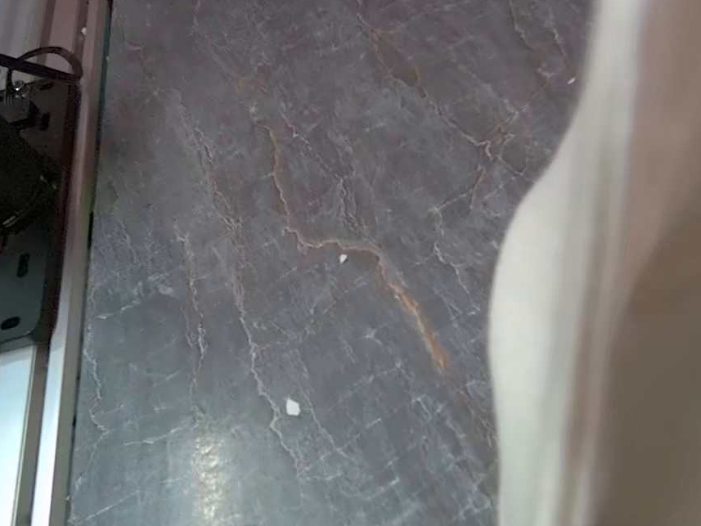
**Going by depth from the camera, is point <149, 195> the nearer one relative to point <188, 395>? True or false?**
false

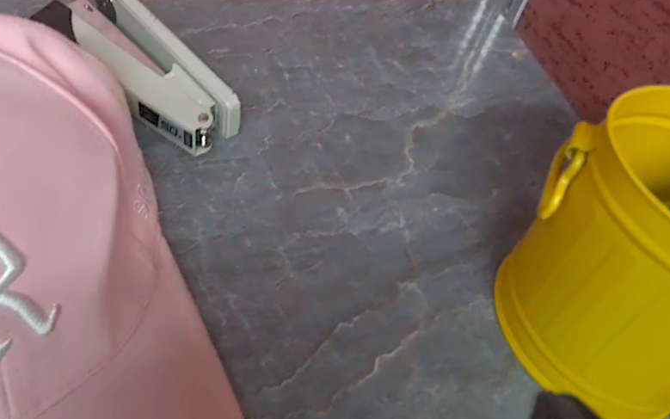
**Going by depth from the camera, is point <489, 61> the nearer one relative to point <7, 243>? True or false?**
false

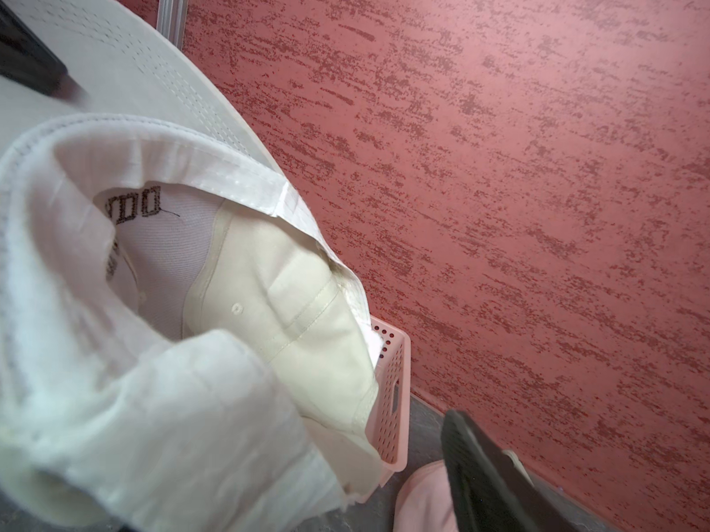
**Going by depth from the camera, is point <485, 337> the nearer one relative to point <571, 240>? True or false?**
false

